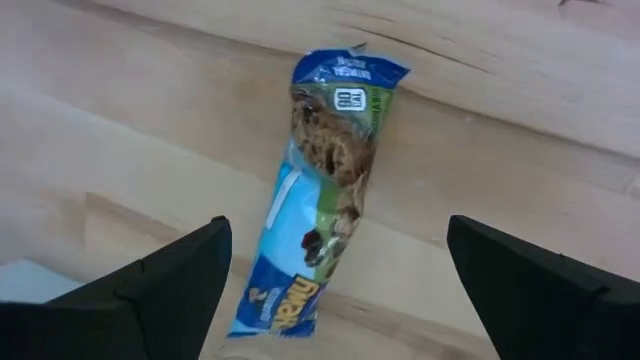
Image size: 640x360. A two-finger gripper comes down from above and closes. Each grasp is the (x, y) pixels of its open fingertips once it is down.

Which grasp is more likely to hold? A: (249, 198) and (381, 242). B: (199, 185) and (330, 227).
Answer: A

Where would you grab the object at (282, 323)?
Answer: [[250, 188], [384, 236]]

